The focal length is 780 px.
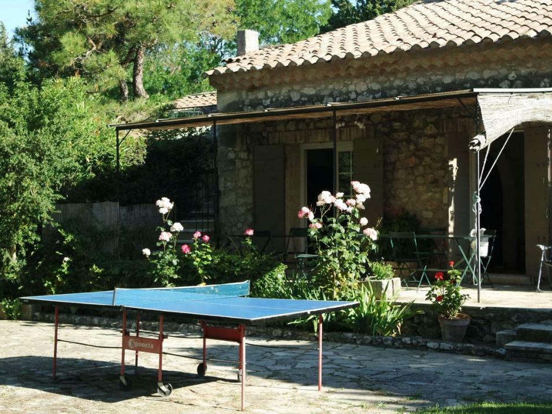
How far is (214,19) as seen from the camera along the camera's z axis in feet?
78.5

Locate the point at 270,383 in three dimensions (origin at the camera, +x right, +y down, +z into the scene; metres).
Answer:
(-0.05, 1.46, 6.46)

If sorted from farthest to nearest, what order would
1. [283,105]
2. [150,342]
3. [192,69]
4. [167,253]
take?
[192,69]
[283,105]
[167,253]
[150,342]

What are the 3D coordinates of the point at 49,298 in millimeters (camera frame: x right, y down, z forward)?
(-1893, 762, 6525)

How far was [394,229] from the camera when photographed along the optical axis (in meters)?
11.5

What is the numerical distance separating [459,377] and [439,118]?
5558 millimetres

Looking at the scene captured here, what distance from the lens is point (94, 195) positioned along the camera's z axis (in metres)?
12.9

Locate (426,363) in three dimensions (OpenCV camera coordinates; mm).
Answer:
(1399, 1457, 7246)

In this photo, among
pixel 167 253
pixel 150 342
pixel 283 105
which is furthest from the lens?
pixel 283 105

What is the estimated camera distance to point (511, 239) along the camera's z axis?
12981 millimetres

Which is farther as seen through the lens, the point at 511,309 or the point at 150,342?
the point at 511,309

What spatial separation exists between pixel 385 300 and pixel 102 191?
242 inches

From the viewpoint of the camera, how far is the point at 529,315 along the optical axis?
7899 millimetres

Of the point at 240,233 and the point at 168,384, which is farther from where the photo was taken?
the point at 240,233

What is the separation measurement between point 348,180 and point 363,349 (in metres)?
5.07

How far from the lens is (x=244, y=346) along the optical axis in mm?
5438

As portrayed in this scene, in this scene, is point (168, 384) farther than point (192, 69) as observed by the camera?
No

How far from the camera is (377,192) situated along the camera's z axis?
1189 centimetres

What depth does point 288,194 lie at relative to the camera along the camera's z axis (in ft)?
43.0

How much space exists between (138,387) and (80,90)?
11.3 meters

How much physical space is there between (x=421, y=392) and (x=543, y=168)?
5.35 metres

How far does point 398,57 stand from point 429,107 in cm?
106

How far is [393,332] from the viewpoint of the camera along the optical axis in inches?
332
